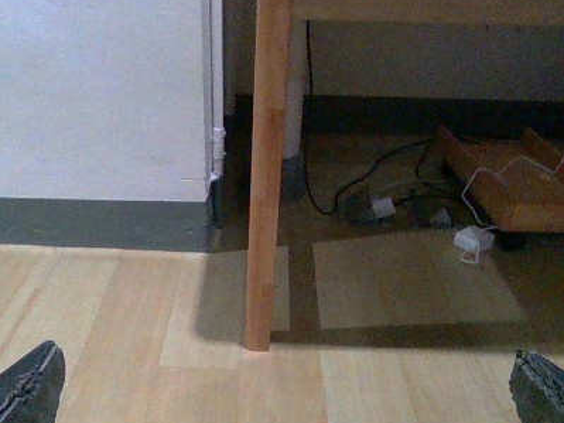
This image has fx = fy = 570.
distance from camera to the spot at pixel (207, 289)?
100.3 cm

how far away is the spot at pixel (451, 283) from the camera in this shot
106.7 cm

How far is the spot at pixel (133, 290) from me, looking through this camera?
99.0 cm

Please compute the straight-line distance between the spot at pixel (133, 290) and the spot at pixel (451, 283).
58.5 cm

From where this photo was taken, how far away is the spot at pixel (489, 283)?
107.3 cm

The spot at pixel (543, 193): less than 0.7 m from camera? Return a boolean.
False

